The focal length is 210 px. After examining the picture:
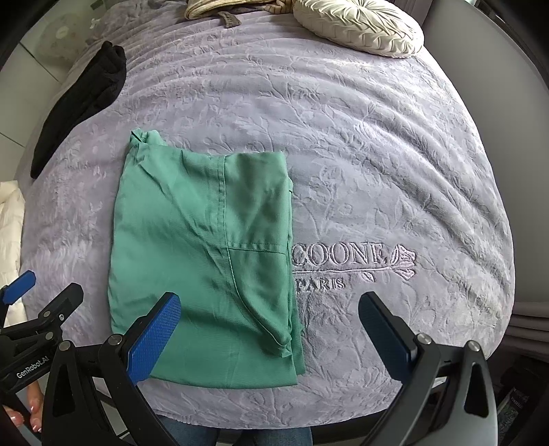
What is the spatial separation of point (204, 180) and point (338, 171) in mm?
181

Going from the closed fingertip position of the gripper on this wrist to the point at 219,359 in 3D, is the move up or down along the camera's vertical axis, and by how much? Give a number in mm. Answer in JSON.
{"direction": "down", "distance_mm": 105}

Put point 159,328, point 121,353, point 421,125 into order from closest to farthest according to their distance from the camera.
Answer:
point 121,353, point 159,328, point 421,125

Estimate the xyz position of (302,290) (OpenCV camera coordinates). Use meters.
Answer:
(0.040, 0.071, 0.246)

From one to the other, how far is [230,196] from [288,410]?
0.28 m

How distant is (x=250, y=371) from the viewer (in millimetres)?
194

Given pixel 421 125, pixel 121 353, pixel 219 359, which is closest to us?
pixel 121 353

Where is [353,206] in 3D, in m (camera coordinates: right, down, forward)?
(0.113, -0.034, 0.264)

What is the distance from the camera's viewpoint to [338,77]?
0.30 m

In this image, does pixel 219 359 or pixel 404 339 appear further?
pixel 219 359

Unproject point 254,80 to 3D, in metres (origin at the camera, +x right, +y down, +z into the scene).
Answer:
(-0.027, -0.269, 0.303)

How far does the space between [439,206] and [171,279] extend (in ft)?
1.31

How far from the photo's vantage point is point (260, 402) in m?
0.20

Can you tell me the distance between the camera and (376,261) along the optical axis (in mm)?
244

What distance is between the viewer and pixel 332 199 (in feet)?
0.88

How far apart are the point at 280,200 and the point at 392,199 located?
16.9 centimetres

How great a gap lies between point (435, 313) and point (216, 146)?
0.41 m

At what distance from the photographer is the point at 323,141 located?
0.28m

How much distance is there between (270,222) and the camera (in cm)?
22.5

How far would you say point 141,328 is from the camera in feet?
0.24

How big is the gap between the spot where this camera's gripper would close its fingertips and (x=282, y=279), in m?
0.09

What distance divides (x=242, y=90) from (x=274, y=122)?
0.10 m

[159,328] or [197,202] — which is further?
[197,202]

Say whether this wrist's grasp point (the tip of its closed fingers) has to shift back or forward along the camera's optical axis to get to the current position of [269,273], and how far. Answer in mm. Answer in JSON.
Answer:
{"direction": "forward", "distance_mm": 87}

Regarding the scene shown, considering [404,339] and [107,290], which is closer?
[404,339]

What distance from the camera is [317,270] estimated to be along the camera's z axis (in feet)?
0.82

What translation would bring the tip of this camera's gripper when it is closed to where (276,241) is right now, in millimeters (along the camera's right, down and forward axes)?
(7, -26, 91)
